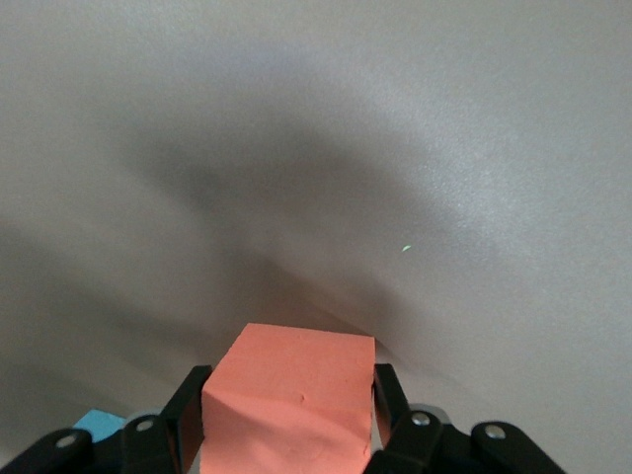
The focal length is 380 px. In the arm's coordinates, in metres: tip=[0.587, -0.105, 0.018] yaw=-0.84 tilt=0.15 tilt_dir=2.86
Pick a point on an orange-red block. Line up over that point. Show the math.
Orange-red block: pixel (291, 400)
Where the gripper would land: (293, 377)
Offset right in the image ~ 0.006 m
Offset up in the image ~ 0.012 m (measured in the arm's xy plane; from this camera angle, the point appears below the landing spot)
Image right, in the arm's axes = (cos(yaw), sin(yaw)) = (cos(-0.84), sin(-0.84)) = (0.667, -0.745)
Image up, in the arm's axes = (-sin(yaw), cos(yaw)) = (0.745, 0.667)
Move = offset right * image right + offset up * image up = 0.006 * (0.667, -0.745) + 0.012 * (0.745, 0.667) = (0.013, 0.004) m
Target = tip + move = (0.587, -0.105) + (0.013, 0.004) = (0.600, -0.101) m
Length of the move = sqrt(0.013**2 + 0.004**2) = 0.014 m
Lined up already (within 0.02 m)? 0.014 < 0.02, so yes
